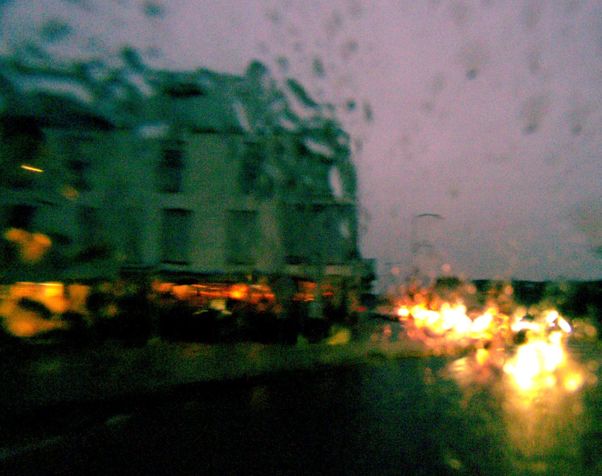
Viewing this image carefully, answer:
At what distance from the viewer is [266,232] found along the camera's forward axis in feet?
56.0

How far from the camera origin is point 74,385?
7862 mm

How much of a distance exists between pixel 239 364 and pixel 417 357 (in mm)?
5078

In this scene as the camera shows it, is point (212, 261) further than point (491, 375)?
Yes

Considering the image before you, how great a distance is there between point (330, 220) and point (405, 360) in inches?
321

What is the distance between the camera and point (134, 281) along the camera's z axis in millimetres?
18149

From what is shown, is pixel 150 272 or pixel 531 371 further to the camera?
pixel 150 272

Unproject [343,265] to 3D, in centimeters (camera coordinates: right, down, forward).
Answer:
(197, 119, 1600)

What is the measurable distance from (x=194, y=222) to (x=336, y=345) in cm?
882

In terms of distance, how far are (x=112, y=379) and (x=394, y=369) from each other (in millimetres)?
6183

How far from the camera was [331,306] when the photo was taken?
1722 centimetres

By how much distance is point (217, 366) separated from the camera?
896cm

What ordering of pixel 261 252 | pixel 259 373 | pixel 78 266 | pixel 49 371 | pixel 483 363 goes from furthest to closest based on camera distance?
pixel 78 266 → pixel 261 252 → pixel 49 371 → pixel 483 363 → pixel 259 373

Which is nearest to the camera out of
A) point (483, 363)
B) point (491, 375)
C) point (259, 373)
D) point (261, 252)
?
point (491, 375)

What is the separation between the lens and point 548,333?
1373cm

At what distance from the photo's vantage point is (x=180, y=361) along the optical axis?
9.91 meters

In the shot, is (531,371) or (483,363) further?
(483,363)

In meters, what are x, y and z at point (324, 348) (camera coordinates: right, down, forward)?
(0.83, 3.68, 11.71)

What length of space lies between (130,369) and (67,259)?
11.1m

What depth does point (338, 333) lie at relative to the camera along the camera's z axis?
13028mm

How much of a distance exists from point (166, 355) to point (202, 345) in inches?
147

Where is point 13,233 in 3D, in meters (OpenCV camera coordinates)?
(-12.07, 0.08, 19.19)

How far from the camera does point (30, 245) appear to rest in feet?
62.3
